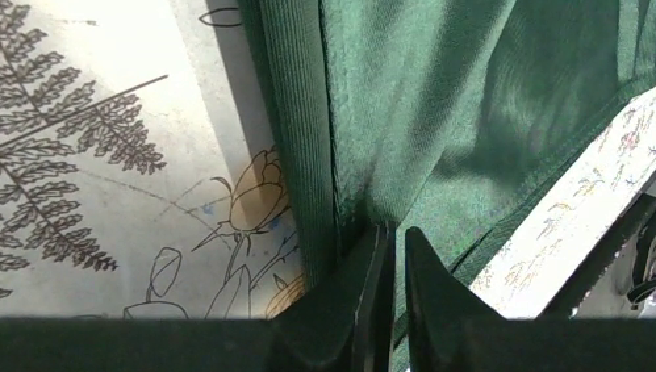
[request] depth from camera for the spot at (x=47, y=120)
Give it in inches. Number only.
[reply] 3.5
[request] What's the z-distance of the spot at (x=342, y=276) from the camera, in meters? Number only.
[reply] 0.105
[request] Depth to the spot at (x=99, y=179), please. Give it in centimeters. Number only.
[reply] 9.8
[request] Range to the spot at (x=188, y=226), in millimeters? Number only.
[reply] 113
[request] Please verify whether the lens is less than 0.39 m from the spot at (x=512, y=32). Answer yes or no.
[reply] yes
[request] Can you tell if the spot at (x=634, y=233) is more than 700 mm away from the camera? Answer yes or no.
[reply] no
